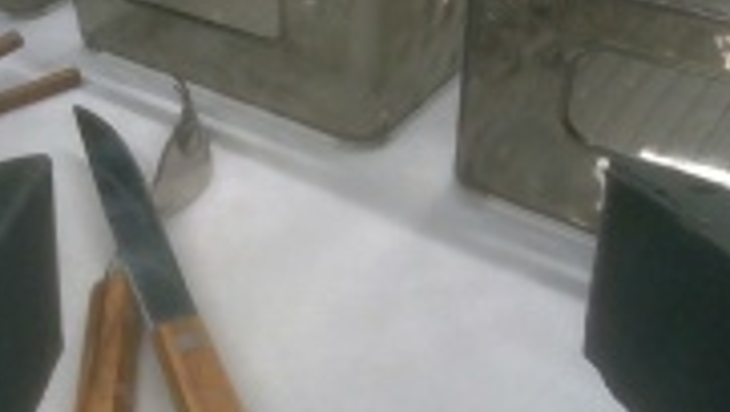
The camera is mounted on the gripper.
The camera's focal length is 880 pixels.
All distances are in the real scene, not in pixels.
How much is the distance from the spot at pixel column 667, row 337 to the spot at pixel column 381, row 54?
The spot at pixel column 381, row 54 lies at a distance from the spot at pixel column 667, row 337 of about 0.20 metres.
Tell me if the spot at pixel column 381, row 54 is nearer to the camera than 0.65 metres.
yes
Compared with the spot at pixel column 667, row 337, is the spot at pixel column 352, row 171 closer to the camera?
no
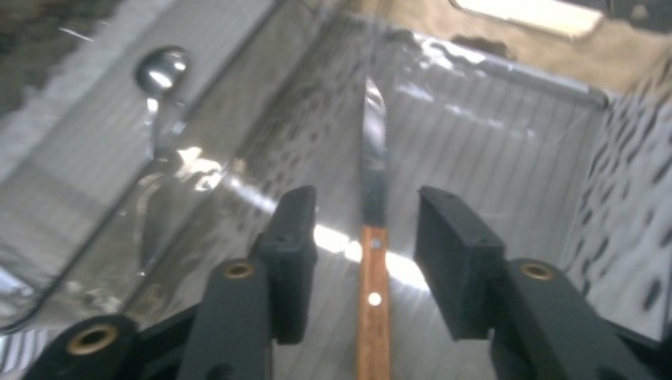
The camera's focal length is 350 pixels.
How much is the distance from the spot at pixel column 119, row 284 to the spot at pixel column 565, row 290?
The spot at pixel column 565, row 290 lies at a distance from the spot at pixel column 119, row 284 of about 0.16 metres.
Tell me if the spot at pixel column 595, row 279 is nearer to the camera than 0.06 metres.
no
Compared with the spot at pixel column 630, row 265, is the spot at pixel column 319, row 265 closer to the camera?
no
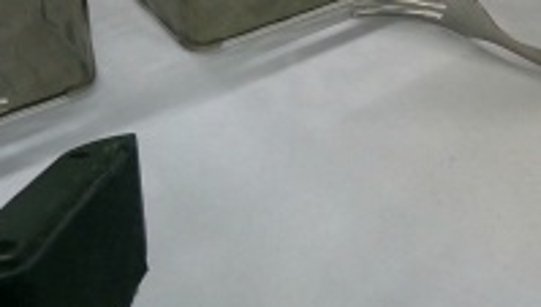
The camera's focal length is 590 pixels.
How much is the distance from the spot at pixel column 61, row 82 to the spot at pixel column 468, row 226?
The spot at pixel column 468, row 226 lies at a distance from the spot at pixel column 61, row 82 of about 0.15 metres.
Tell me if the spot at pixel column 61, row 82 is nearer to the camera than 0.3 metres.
yes
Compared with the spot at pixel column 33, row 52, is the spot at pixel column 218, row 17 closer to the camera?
no
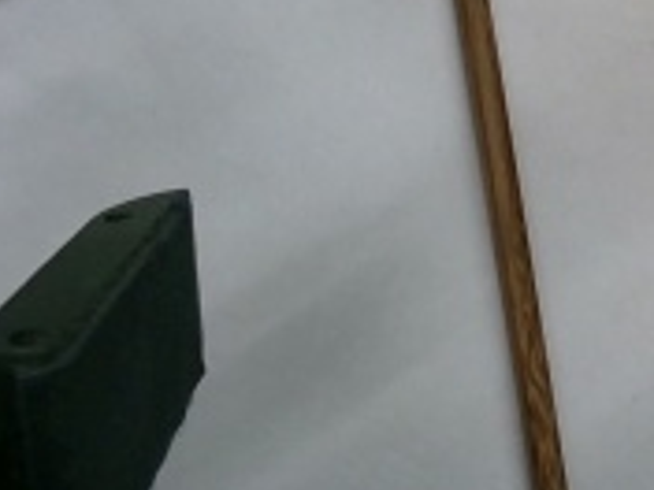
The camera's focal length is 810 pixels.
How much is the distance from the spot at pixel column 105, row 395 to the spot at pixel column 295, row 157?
The spot at pixel column 295, row 157 lies at a distance from the spot at pixel column 105, row 395 of about 0.09 metres.
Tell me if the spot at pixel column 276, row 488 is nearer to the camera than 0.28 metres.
yes
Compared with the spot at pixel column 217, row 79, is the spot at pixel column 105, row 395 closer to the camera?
yes
